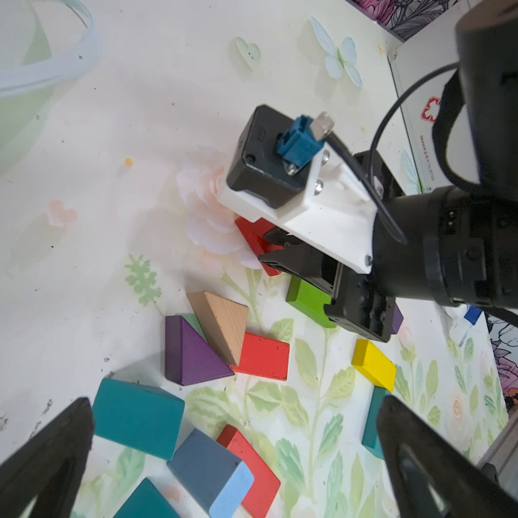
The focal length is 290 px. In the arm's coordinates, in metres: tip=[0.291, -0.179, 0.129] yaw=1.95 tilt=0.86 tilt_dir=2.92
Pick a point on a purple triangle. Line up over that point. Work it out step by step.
Purple triangle: pixel (194, 364)
Where the gripper would land: (138, 364)
Error right in the image ≈ 0.030 m
Error up in the image ≈ 0.001 m
Image right, in the arm's axes = (cos(yaw), sin(yaw)) = (cos(1.95), sin(1.95)) = (-0.370, 0.929)
Image up, in the arm's axes = (-sin(yaw), cos(yaw)) = (-0.929, -0.370)
Move = error right × image right + error up × image up = 0.030 × (-0.370, 0.929) + 0.001 × (-0.929, -0.370) = (-0.012, 0.028) m
Target = tip + move = (0.291, -0.179) + (-0.012, 0.028) = (0.279, -0.151) m
Distance to move = √((-0.012)² + 0.028²) = 0.030 m
Already lined up (within 0.02 m)? 0.030 ≥ 0.02, so no
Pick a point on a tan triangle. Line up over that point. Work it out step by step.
Tan triangle: pixel (220, 314)
Where the gripper would land: (138, 364)
Error right in the image ≈ 0.049 m
Error up in the image ≈ 0.032 m
Image right, in the arm's axes = (cos(yaw), sin(yaw)) = (cos(1.95), sin(1.95)) = (-0.370, 0.929)
Image up, in the arm's axes = (-sin(yaw), cos(yaw)) = (-0.929, -0.370)
Move = error right × image right + error up × image up = 0.049 × (-0.370, 0.929) + 0.032 × (-0.929, -0.370) = (-0.048, 0.034) m
Target = tip + move = (0.291, -0.179) + (-0.048, 0.034) = (0.243, -0.145) m
Distance to move = √((-0.048)² + 0.034²) = 0.059 m
Already lined up (within 0.02 m)? 0.059 ≥ 0.02, so no
